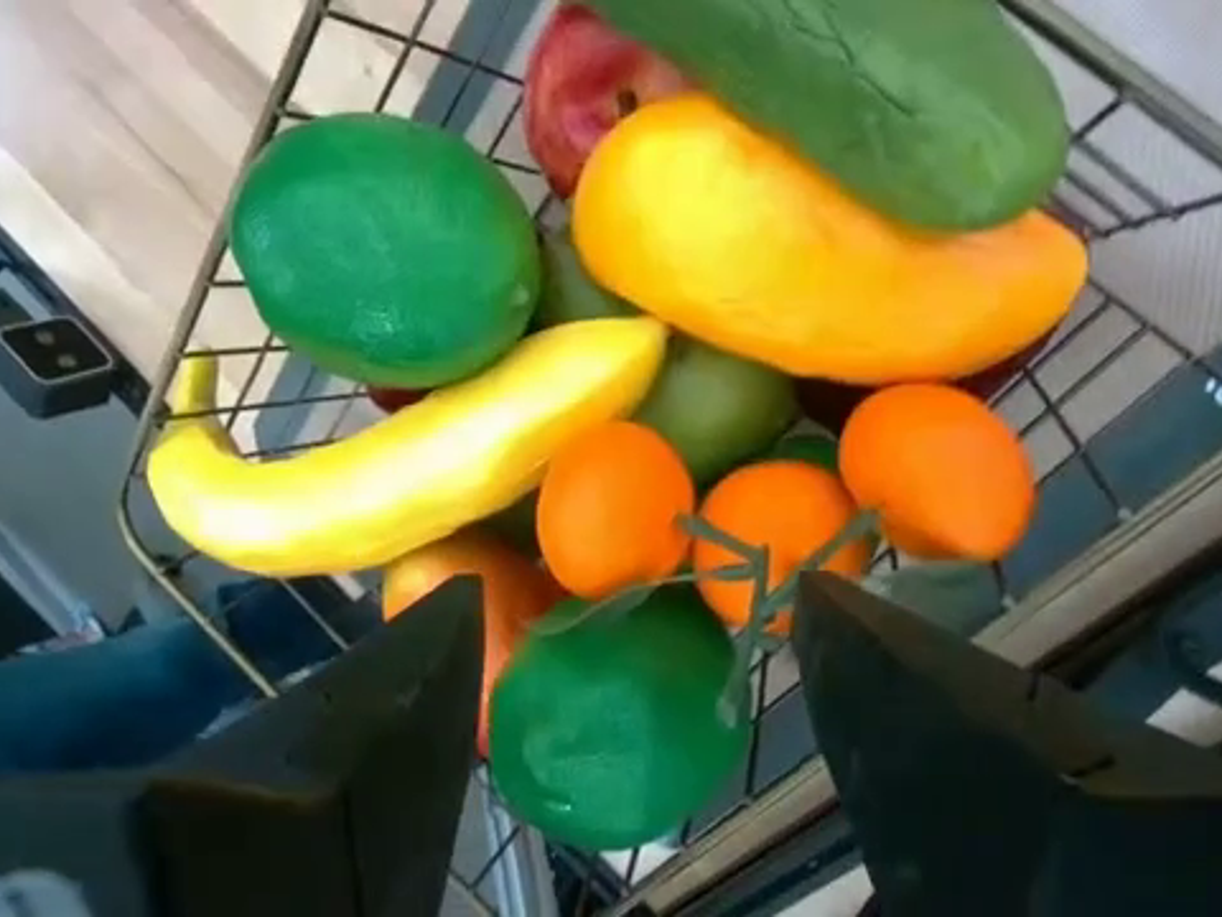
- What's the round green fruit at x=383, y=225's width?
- Looks like 7.8 centimetres.
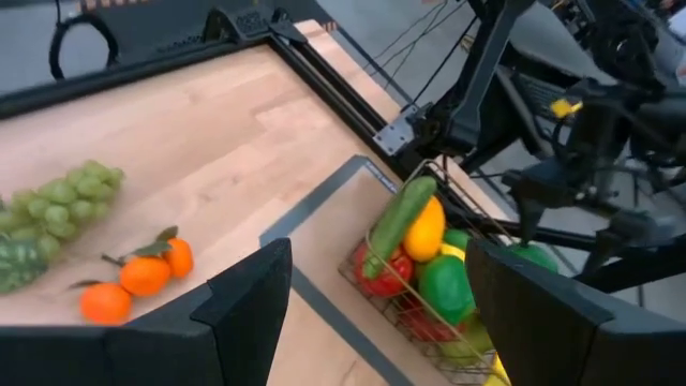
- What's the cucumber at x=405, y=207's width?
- Looks like 3.7 centimetres.
